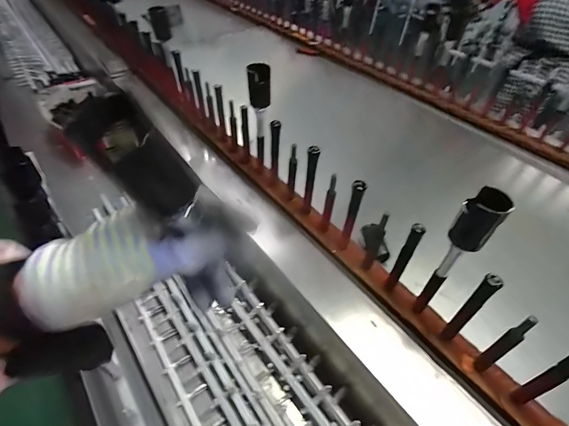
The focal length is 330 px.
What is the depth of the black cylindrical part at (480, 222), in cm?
36.1
